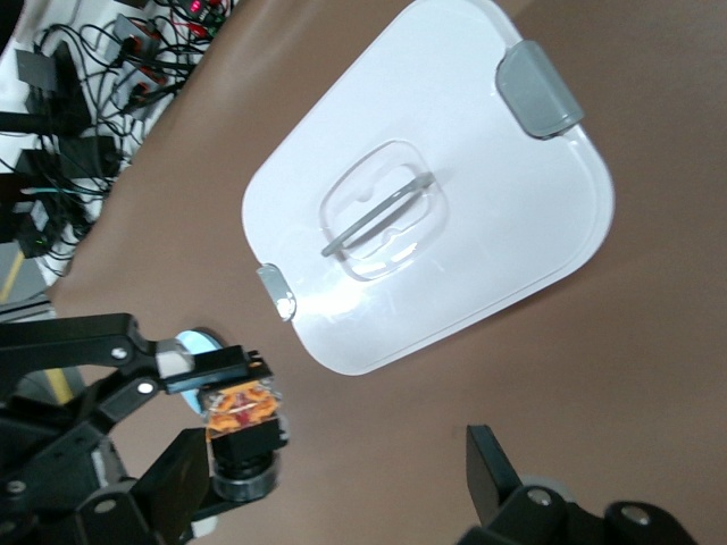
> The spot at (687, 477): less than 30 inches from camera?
Yep.
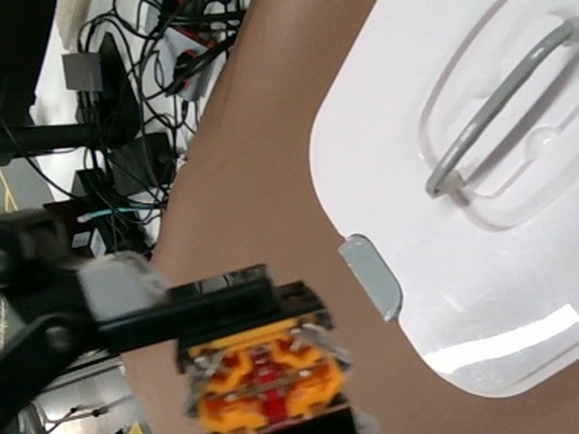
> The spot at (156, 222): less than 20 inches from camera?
Nope.
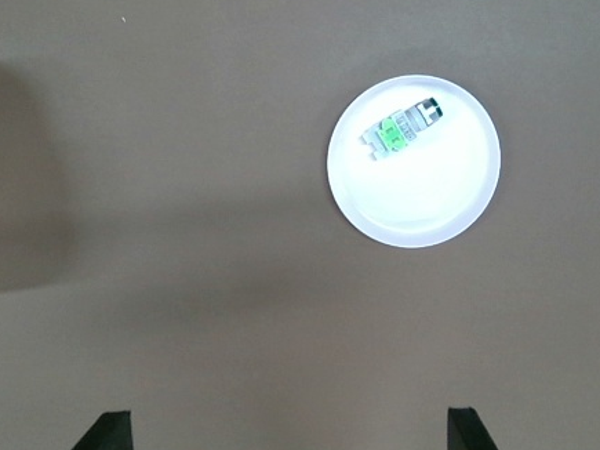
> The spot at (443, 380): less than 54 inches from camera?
Yep.
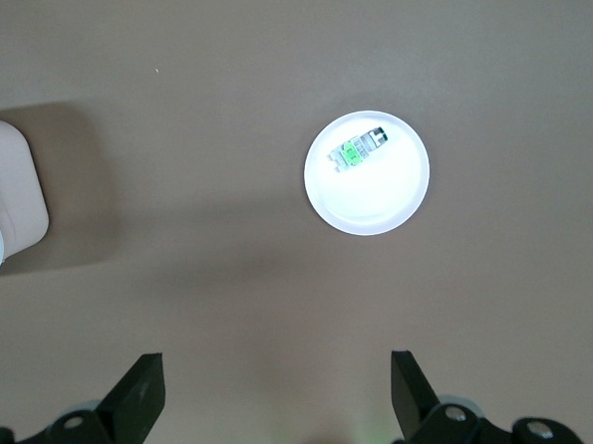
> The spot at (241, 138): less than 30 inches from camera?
Yep.
